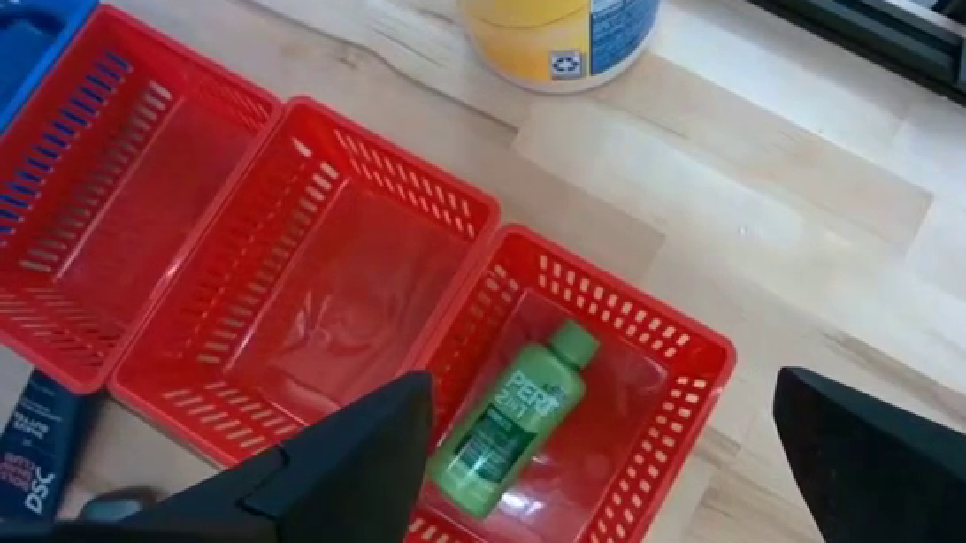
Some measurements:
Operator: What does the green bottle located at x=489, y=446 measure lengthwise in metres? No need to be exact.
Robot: Roughly 0.10 meters at its longest.
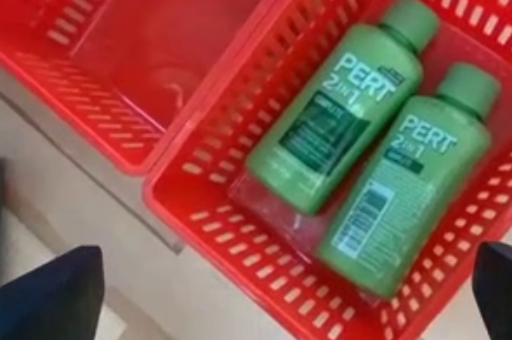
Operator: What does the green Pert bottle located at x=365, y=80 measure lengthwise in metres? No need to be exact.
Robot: Roughly 0.10 meters at its longest.
